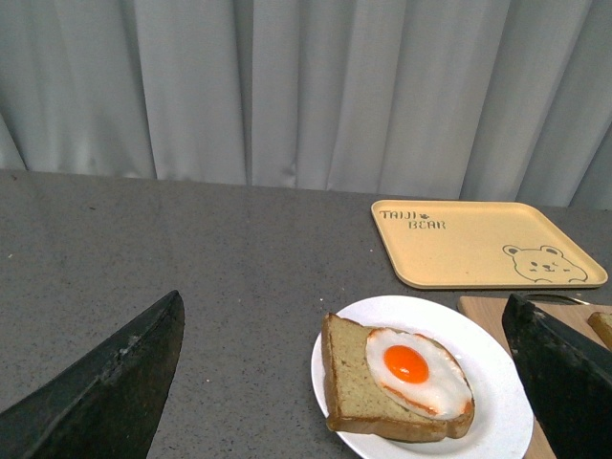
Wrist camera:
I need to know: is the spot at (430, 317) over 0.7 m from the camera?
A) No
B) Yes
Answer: A)
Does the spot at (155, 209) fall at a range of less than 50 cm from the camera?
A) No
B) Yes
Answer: A)
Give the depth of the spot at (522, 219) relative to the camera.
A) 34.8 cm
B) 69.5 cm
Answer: B)
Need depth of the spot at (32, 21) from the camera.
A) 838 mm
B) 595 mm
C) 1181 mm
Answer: B)
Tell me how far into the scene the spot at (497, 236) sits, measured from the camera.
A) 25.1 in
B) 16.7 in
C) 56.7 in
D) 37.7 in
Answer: A)
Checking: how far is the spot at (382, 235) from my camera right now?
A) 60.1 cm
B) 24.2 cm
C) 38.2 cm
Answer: A)
